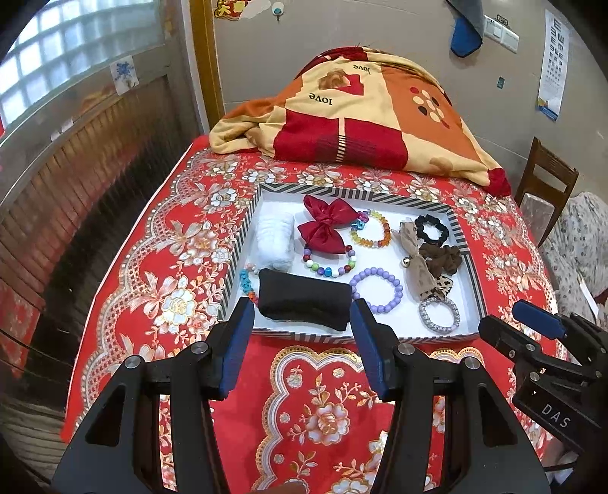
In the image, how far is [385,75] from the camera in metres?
0.524

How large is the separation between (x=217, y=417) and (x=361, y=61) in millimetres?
871

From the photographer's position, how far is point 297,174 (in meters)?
0.432

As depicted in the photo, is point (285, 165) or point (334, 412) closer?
point (334, 412)

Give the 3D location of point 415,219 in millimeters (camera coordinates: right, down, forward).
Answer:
(195, -50, 364)

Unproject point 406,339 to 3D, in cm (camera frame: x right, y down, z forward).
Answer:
(11.2, 9.5, 21.8)

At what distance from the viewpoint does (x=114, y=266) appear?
0.301m

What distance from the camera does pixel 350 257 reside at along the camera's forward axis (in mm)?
317

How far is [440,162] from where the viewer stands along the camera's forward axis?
41.7 centimetres

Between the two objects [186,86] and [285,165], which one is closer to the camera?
[285,165]

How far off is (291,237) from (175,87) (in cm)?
61.5

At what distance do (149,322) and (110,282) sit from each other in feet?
0.397

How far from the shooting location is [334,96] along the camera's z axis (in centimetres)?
46.5

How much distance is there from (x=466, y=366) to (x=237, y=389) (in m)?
0.228

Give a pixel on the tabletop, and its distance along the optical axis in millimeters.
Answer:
(326, 398), 212 millimeters

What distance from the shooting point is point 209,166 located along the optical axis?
1.496ft

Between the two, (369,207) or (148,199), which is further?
(148,199)

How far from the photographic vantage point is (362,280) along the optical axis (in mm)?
297
